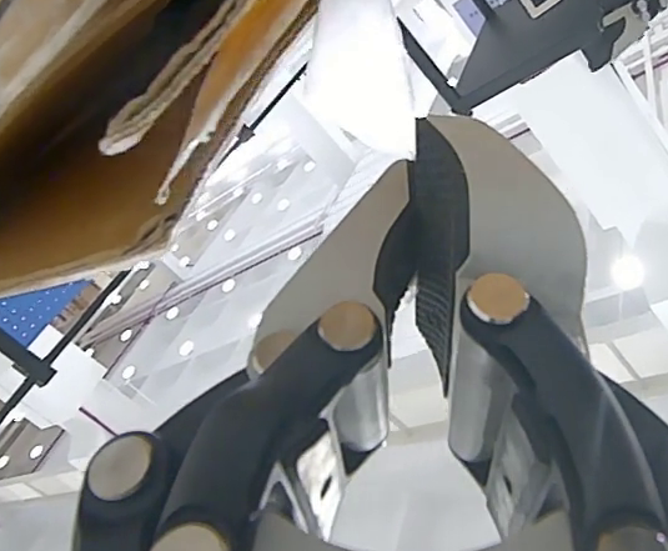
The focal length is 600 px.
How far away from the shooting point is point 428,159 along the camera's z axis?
10.2 centimetres

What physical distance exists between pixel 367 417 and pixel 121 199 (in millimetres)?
72

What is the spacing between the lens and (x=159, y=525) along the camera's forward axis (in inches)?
3.00

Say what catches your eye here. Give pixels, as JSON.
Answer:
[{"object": "tape", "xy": [358, 35]}]

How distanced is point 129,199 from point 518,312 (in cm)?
8.3

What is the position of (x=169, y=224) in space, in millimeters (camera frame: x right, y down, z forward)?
(-30, -9, 117)

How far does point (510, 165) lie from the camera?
0.097 meters

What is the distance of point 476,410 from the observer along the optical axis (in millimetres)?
87

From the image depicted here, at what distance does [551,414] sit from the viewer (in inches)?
2.80

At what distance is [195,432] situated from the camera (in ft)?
0.275

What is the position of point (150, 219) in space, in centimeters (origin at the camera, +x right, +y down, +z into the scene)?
(-3.3, -0.9, 11.6)

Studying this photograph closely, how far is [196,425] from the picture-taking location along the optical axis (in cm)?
8.5

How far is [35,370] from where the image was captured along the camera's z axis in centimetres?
226.9
